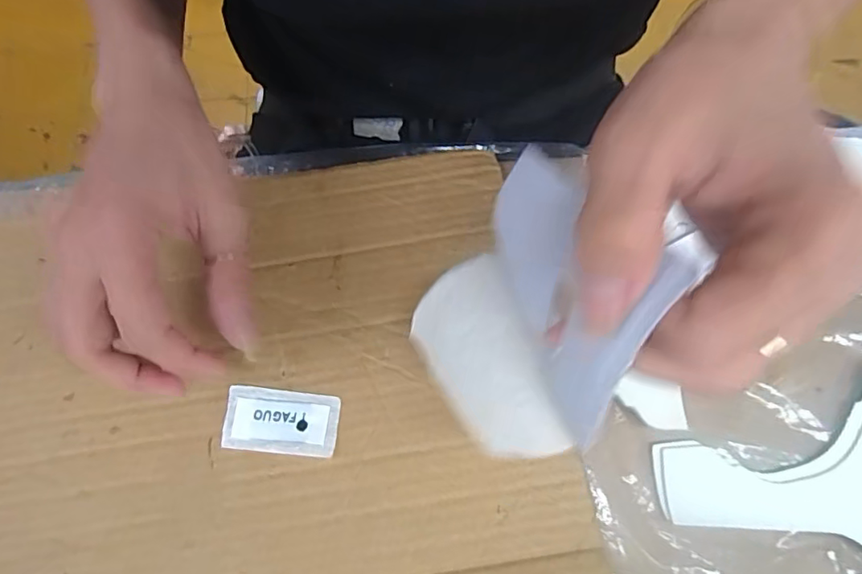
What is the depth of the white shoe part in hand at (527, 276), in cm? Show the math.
Edges: (681, 227), (525, 458)
Real size ≈ 10.3 cm
Size in the image = √((681 − 525)² + (458 − 227)²) = 279 px
Focal length ≈ 530 px
Distance = focal length × real size ÷ size in the image = 530 × 10.3 ÷ 279 = 19.6 cm
